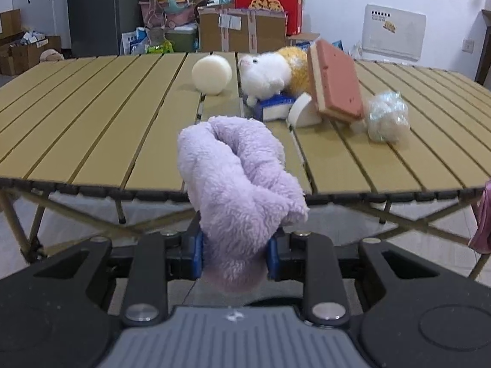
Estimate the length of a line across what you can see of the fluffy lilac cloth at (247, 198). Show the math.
Actual size ≈ 4.2 cm
Opposite edges: (198, 211), (300, 185)
Size in the image = √((300 − 198)² + (211 − 185)²) = 105 px
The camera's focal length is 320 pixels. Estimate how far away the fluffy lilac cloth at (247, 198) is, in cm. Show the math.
Depth = focal length × actual size / size in the image = 320 × 4.2 / 105 = 12.8 cm
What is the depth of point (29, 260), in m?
0.41
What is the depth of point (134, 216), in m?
0.96
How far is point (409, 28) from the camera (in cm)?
187.7
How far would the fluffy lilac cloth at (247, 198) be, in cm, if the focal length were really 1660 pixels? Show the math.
Depth = focal length × actual size / size in the image = 1660 × 4.2 / 105 = 66.4 cm
